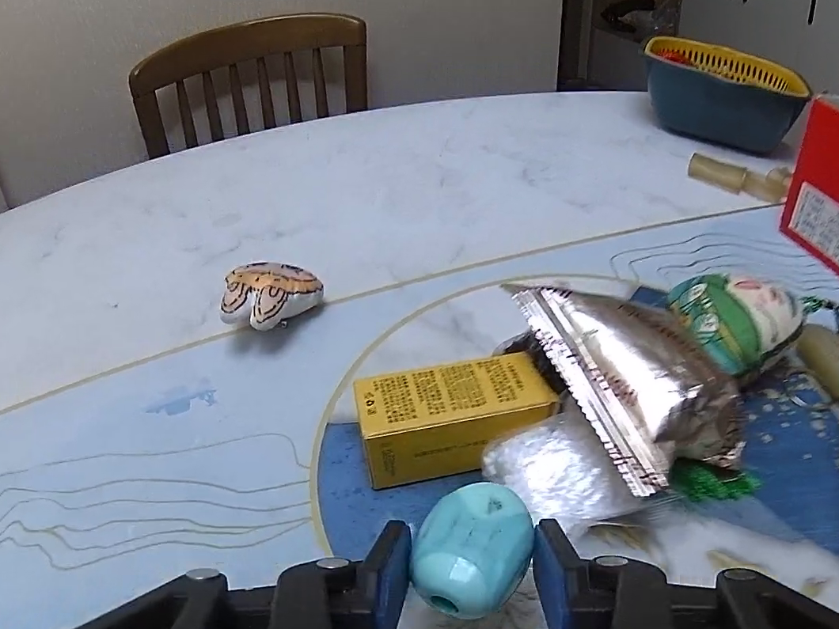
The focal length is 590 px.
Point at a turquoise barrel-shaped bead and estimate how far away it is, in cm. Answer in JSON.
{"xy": [473, 558], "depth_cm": 13.6}
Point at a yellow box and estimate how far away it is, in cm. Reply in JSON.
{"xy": [449, 416], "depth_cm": 21.0}
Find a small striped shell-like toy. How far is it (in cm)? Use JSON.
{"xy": [271, 293], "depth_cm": 26.9}
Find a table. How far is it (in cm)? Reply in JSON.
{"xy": [81, 420], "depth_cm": 24.6}
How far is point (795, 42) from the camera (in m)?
1.684
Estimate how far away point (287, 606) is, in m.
0.086
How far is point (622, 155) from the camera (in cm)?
46.3
